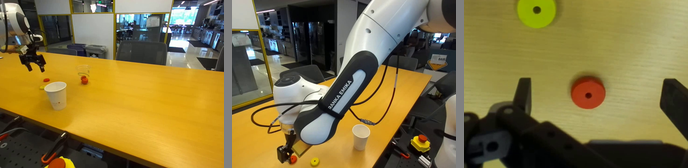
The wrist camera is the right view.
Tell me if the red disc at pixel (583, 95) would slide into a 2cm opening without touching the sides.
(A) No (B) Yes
(A) No
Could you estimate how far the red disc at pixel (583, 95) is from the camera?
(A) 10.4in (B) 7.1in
(A) 10.4in
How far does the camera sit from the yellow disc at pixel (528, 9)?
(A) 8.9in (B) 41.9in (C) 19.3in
(A) 8.9in
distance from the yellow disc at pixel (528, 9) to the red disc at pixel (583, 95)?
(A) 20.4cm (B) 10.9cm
(B) 10.9cm
